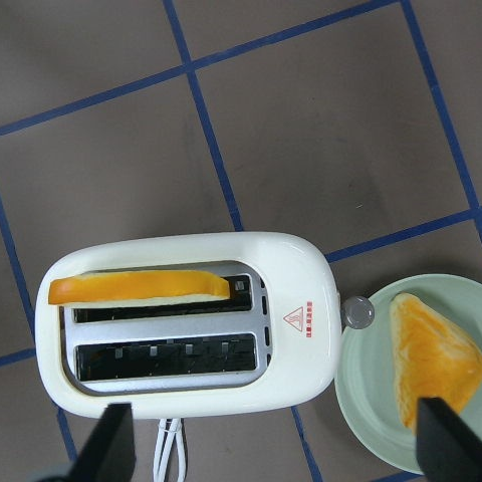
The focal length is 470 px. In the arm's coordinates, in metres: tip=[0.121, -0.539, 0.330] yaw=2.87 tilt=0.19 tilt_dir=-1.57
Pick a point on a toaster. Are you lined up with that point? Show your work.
Toaster: pixel (256, 350)
Spot straight below the gripper: (267, 339)
Offset right in the picture ≈ -0.009 m
Offset up in the picture ≈ -0.008 m
Picture right, in the arm's axes = (cos(yaw), sin(yaw)) = (cos(2.87), sin(2.87)) = (-0.963, 0.268)
Picture up, in the arm's axes = (-sin(yaw), cos(yaw)) = (-0.268, -0.963)
Move = offset right * picture right + offset up * picture up = -0.009 * (-0.963, 0.268) + (-0.008) * (-0.268, -0.963) = (0.011, 0.005) m
Target = tip + move = (0.121, -0.539) + (0.011, 0.005) = (0.132, -0.534) m
Length of the move = sqrt(0.011^2 + 0.005^2) = 0.012 m
Lined up (within 0.02 m)? 0.012 < 0.02, so yes
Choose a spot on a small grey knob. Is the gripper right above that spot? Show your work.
Small grey knob: pixel (358, 313)
Spot straight below the gripper: (267, 339)
Offset right in the picture ≈ 0.067 m
Offset up in the picture ≈ 0.016 m
Picture right, in the arm's axes = (cos(yaw), sin(yaw)) = (cos(2.87), sin(2.87)) = (-0.963, 0.268)
Picture up, in the arm's axes = (-sin(yaw), cos(yaw)) = (-0.268, -0.963)
Move = offset right * picture right + offset up * picture up = 0.067 * (-0.963, 0.268) + 0.016 * (-0.268, -0.963) = (-0.069, 0.003) m
Target = tip + move = (0.121, -0.539) + (-0.069, 0.003) = (0.052, -0.536) m
Length of the move = sqrt((-0.069)^2 + 0.003^2) = 0.069 m
Lined up (within 0.02 m)? 0.069 >= 0.02, so no
